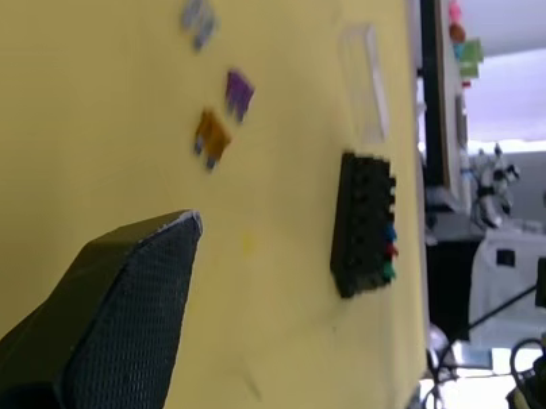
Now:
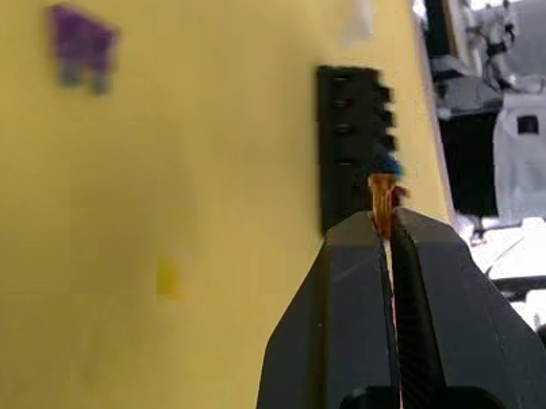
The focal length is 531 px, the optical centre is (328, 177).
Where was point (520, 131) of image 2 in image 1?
[498, 262]
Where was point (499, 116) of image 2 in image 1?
[480, 246]
